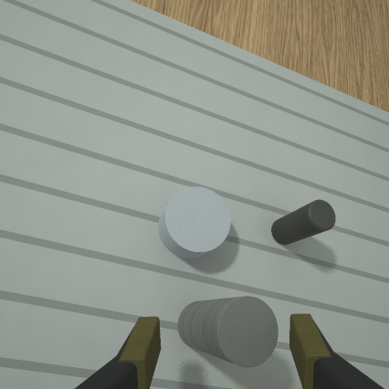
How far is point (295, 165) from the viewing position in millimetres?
268

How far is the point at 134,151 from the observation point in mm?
235

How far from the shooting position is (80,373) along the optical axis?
18.6 cm

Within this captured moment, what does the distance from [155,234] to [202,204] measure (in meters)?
0.04

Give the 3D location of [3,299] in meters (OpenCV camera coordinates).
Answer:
(-0.102, 0.057, 0.188)

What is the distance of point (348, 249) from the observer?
10.05 inches

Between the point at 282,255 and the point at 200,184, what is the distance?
0.261ft

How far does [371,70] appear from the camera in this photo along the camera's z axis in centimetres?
33.6

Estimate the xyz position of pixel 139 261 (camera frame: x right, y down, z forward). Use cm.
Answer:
(-3.4, 4.2, 21.2)

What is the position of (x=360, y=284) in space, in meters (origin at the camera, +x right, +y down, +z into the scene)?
(0.130, 0.071, 0.248)

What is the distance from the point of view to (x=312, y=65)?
314mm

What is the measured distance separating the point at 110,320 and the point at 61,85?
0.16 meters

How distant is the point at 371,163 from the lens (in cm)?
29.2

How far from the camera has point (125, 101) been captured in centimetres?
24.5

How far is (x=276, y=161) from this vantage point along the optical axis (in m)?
0.26
